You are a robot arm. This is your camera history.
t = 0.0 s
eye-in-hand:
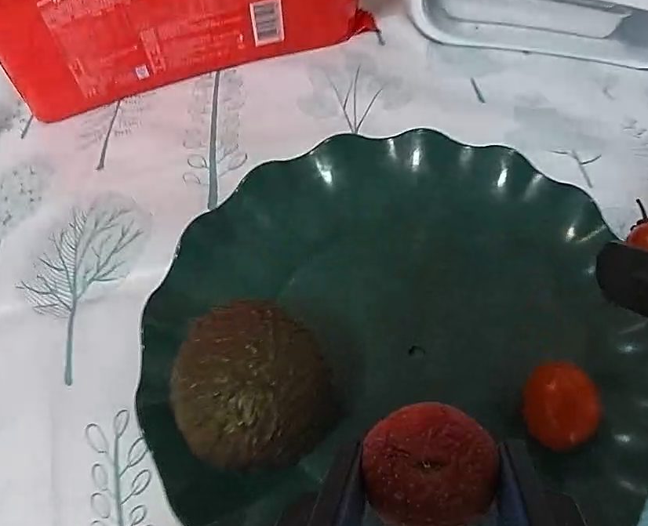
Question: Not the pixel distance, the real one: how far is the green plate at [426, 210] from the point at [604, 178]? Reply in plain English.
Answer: My estimate is 0.128 m.

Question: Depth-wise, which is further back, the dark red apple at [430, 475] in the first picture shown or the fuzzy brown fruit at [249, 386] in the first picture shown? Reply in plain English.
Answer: The fuzzy brown fruit, by depth.

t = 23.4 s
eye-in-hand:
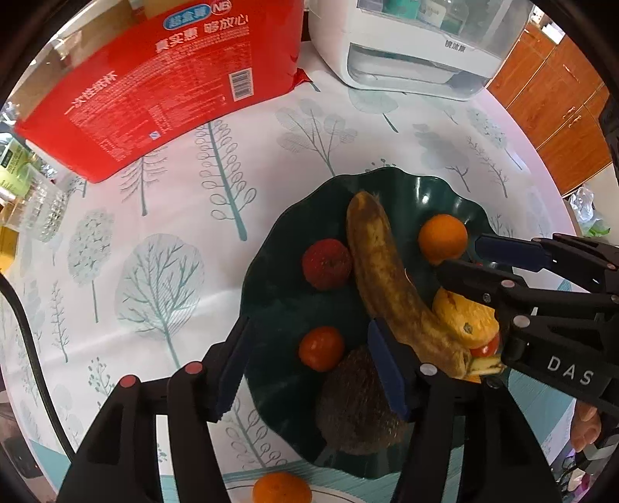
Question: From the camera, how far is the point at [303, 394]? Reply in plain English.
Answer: The point at [303, 394] sits about 0.142 m away.

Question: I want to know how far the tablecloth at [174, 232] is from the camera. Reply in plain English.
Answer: 0.180 m or so.

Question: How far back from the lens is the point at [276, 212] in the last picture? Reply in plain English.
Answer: 0.188 m.

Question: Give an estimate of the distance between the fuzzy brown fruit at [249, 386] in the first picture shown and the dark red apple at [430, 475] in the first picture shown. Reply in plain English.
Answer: They're about 0.078 m apart.

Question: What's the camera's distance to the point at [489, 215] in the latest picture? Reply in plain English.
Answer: Around 0.200 m.

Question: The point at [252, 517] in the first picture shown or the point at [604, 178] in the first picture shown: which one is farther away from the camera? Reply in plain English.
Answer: The point at [604, 178] in the first picture shown lies farther out.

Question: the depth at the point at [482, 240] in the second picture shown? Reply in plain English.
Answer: About 0.135 m from the camera.

